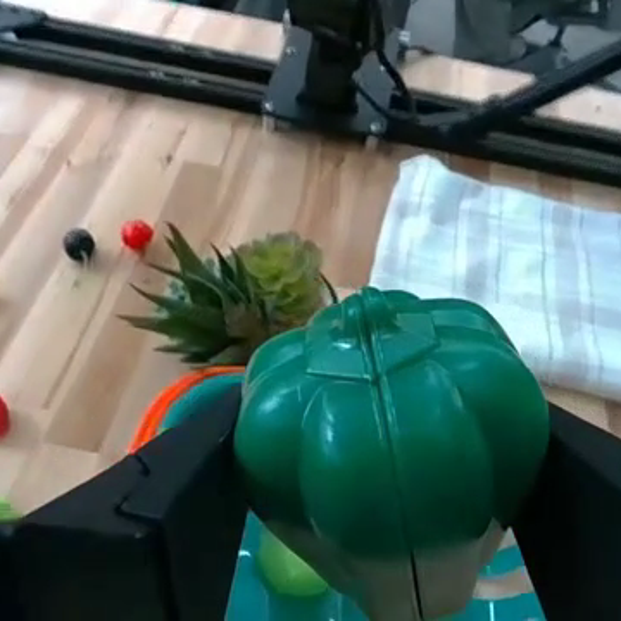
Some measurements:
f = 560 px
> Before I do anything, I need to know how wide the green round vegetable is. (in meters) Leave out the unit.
0.047
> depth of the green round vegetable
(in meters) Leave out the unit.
0.071
